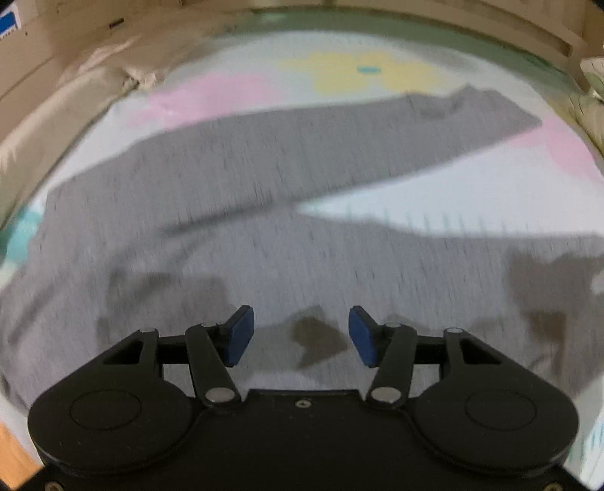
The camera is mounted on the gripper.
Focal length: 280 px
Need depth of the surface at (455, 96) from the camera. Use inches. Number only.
16.4
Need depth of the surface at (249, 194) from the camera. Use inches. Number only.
9.9
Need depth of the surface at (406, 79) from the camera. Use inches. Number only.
17.9
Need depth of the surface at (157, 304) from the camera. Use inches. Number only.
8.0
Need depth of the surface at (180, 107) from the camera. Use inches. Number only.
16.7
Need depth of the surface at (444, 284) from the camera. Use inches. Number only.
7.9
